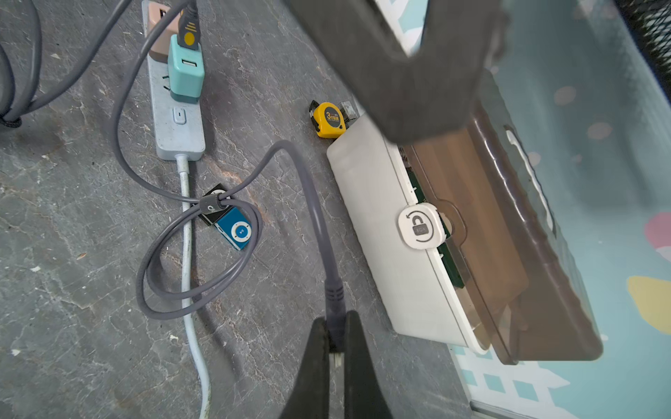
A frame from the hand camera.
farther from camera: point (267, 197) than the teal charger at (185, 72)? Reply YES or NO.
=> YES
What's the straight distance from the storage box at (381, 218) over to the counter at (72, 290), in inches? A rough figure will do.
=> approx. 12 inches
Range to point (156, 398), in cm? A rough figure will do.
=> approx. 20 centimeters
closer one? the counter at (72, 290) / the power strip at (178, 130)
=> the counter
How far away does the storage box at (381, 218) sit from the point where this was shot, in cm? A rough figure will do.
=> approx. 33 centimeters
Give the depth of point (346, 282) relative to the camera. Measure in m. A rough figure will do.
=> approx. 0.35 meters
